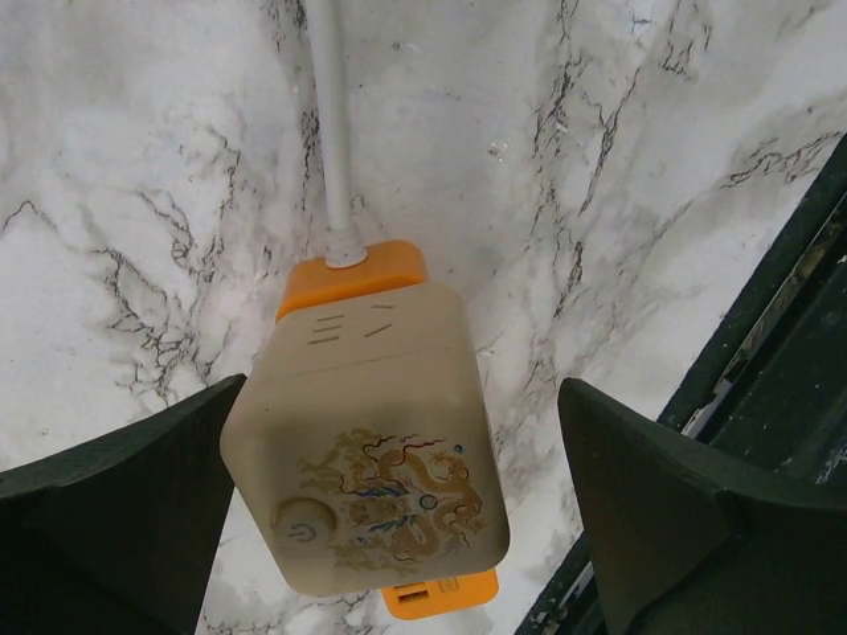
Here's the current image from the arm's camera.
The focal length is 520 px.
In a depth image where larger numbers mean farther from the camera, which would have the larger value, the beige cube adapter or the orange power strip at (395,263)? Answer: the orange power strip
If the photo is rotated 90 degrees clockwise, which ends up farther left: the beige cube adapter or the orange power strip? Answer: the beige cube adapter
Compared with the orange power strip, does the beige cube adapter need the focus ring turned more toward infinity? Answer: no
If a horizontal line sweeps up the photo from its bottom edge, which would it touch first, the beige cube adapter or the orange power strip? Answer: the beige cube adapter
